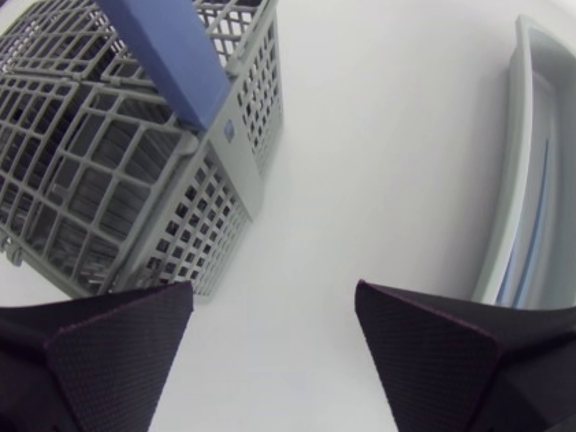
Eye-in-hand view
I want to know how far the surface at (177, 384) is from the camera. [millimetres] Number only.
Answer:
178
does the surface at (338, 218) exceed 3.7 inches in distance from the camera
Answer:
yes
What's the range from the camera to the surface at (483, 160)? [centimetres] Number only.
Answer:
21.2
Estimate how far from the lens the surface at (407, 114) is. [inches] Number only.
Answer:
8.9
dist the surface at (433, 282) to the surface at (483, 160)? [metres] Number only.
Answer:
0.109
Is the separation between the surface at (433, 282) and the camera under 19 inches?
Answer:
yes
